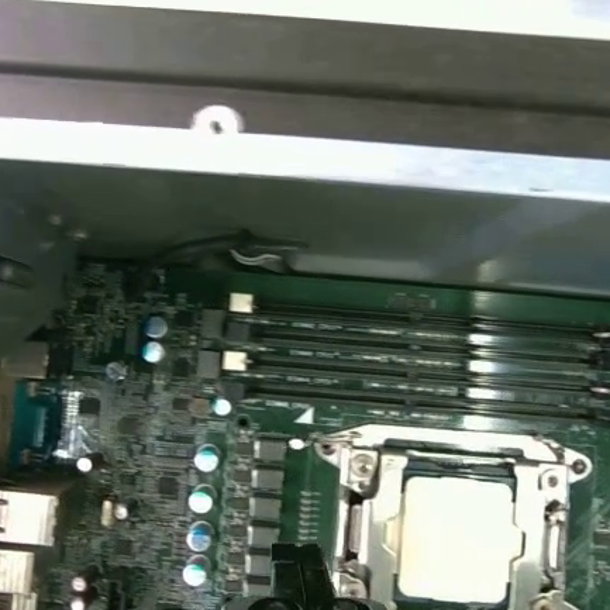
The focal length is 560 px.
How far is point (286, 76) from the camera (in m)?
0.063
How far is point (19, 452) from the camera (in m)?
0.200
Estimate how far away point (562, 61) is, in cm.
6.2
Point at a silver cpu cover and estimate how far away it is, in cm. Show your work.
Position in the image: (452, 516)
Endpoints: (338, 523), (565, 539)
Apparent span = √((565 - 338)² + (539 - 523)²) = 228 px
True span ≈ 8.2 cm
Depth = focal length × true span / apparent span = 560 × 8.2 / 228 = 20.1 cm
